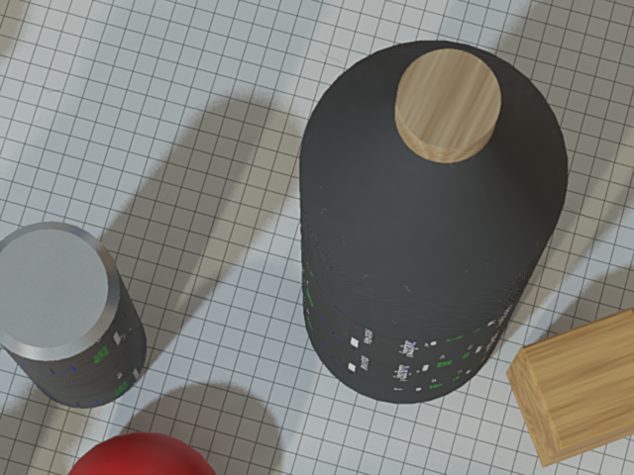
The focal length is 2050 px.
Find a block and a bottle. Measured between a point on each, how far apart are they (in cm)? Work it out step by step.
Block: pixel (578, 387), depth ≈ 81.8 cm
Bottle: pixel (423, 215), depth ≈ 62.8 cm
Difference across the image ≈ 9.8 cm
Depth difference = 81.8 - 62.8 = 19.0 cm
Straight-line distance = sqrt(difference across the image^2 + depth difference^2) = sqrt(9.8^2 + 19.0^2) = 21.4 cm
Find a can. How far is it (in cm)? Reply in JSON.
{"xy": [68, 315], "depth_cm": 75.7}
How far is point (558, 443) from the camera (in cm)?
81.4
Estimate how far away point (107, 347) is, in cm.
78.3
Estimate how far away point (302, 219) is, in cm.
69.7
